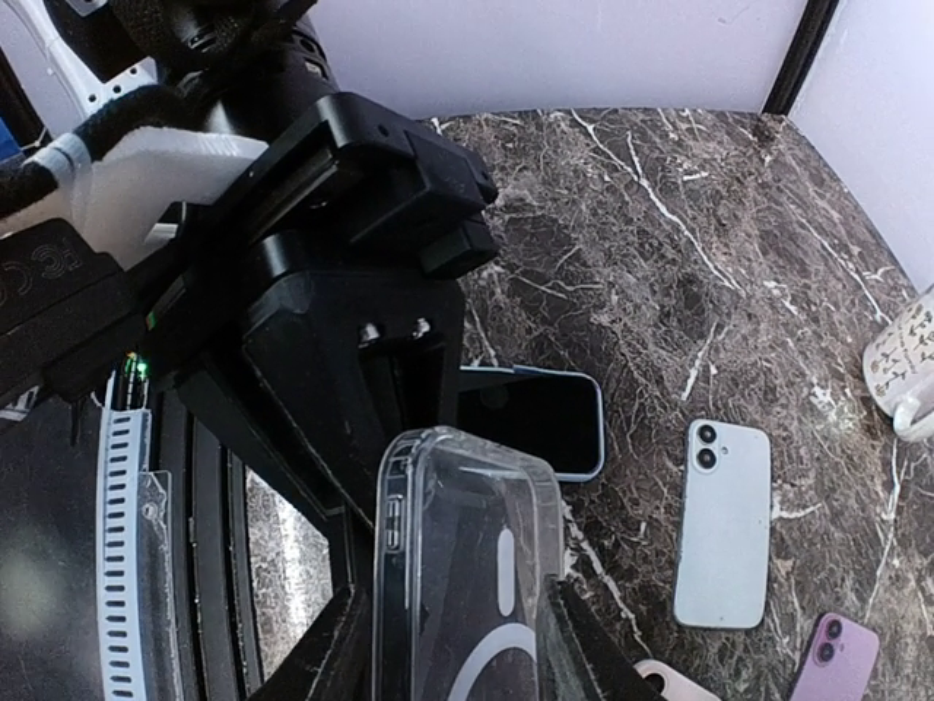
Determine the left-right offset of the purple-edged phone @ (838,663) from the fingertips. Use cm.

27.3 to the right

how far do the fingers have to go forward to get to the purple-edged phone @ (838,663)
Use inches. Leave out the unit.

2.1

